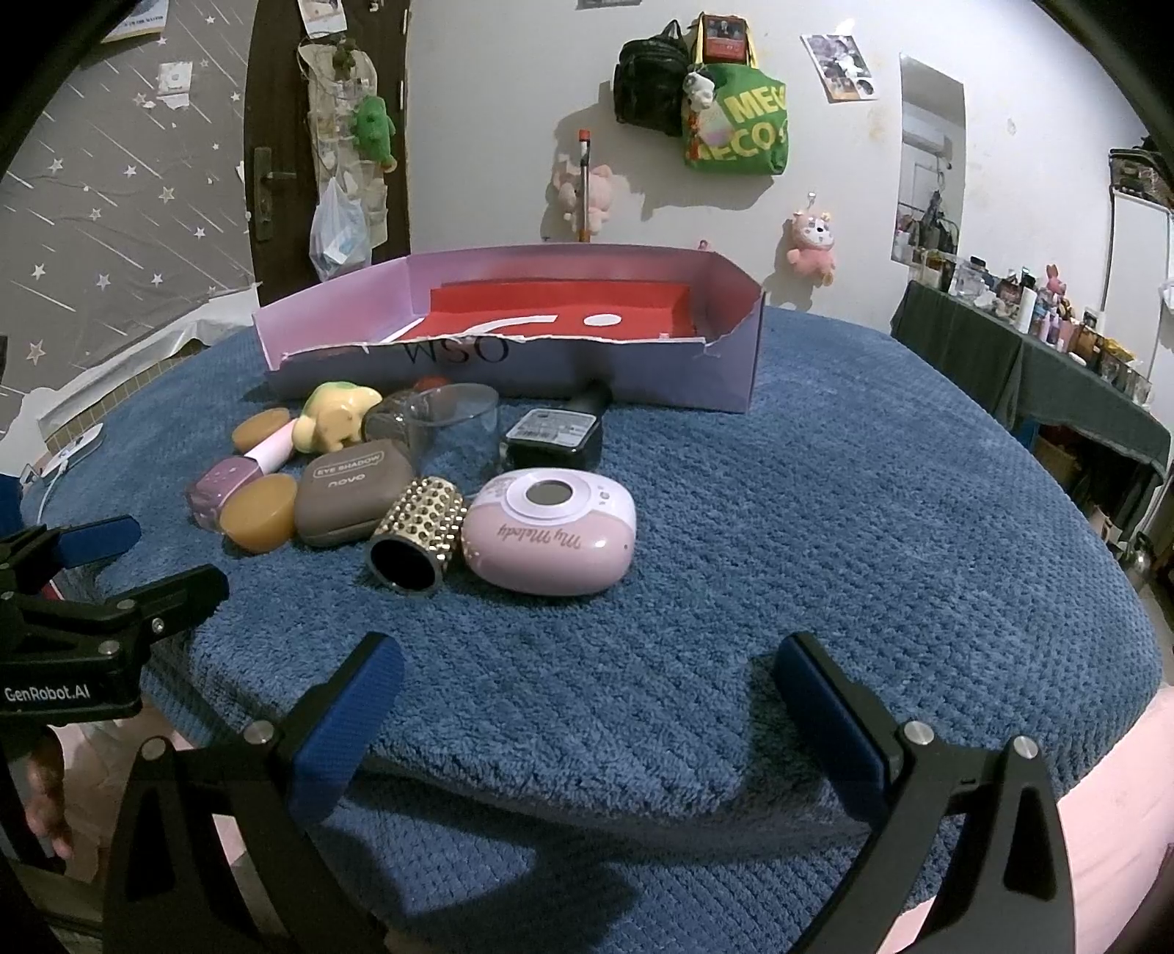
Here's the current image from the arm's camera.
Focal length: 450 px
(1) Horizontal direction for moving the purple nail polish bottle to the pink compact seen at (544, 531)? (left/right)
Solution: right
(2) In the camera's frame, what displacement brings the purple nail polish bottle seen at (230, 475) to where the blue cloth seen at (866, 511) is? Give left/right, up/down and forward/back. (Unit: centimetres) Use signs: + is right and down and forward.
Solution: (+27.6, +1.6, +0.7)
(3) Does the pink compact come in narrower than 11 cm?
Solution: Yes
